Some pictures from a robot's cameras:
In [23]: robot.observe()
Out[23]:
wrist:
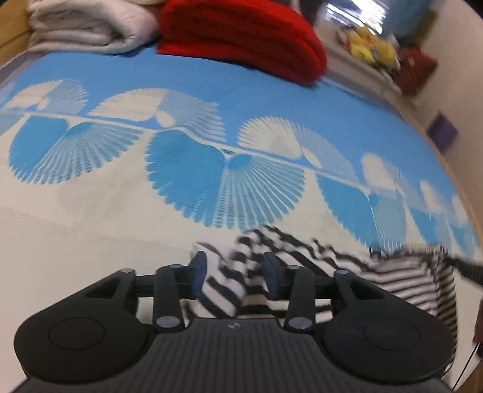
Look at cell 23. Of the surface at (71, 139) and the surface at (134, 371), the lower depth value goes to the surface at (134, 371).
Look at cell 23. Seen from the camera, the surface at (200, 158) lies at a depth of 13.4 inches.
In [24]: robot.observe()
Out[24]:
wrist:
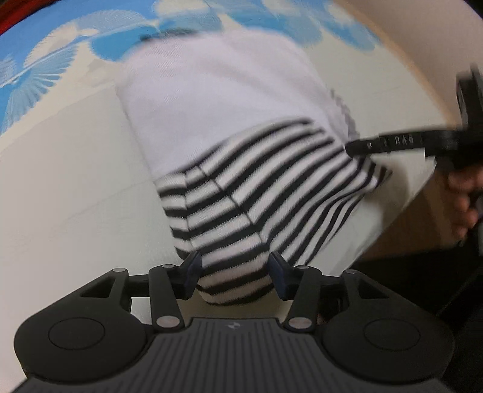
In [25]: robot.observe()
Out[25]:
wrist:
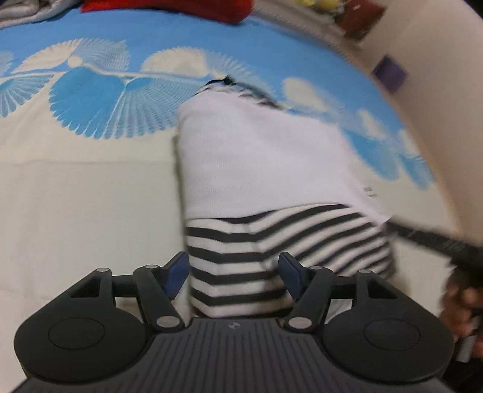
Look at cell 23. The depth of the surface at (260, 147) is 15.9 inches.
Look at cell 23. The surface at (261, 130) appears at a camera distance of 17.4 inches.
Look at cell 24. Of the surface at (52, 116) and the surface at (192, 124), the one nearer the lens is the surface at (192, 124).
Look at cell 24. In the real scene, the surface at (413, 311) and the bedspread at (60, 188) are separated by 12.4 inches, point to point.
